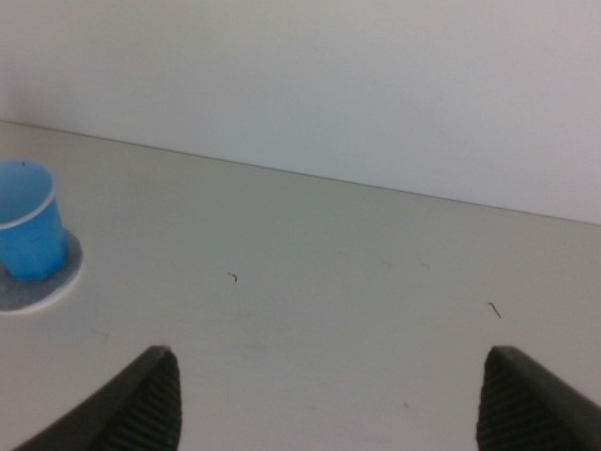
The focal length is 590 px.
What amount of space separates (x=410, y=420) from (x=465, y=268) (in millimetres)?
149

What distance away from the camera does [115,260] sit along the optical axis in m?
0.49

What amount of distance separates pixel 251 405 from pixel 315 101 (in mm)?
255

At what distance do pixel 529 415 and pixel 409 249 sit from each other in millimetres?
425

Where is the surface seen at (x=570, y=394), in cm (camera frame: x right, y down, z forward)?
(4.3, 2.7, 9.5)

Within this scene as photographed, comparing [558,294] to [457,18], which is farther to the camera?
[558,294]

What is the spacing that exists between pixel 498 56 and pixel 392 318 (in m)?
0.21

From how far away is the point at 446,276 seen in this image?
49.7 centimetres

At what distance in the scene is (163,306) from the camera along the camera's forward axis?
1.532 ft

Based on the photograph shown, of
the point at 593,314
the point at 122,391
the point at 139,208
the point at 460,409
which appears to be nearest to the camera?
the point at 122,391

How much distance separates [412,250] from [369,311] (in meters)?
0.08

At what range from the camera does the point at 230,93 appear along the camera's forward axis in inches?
20.52

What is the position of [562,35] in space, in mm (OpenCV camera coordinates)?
(186, -134, 421)

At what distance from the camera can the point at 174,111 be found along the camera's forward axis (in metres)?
0.55

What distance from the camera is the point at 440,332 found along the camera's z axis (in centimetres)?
45.9

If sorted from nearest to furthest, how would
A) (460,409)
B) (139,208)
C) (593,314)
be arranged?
(460,409)
(593,314)
(139,208)

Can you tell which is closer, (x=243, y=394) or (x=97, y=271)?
(x=243, y=394)

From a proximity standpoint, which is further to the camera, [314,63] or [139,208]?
[139,208]

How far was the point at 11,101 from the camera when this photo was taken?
0.58 meters

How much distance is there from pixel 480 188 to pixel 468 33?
15.9 cm

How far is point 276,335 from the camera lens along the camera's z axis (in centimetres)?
45.4

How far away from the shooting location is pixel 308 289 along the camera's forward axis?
1.588 feet

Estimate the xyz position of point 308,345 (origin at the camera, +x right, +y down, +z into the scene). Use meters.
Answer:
(0.006, 0.091, 0.448)
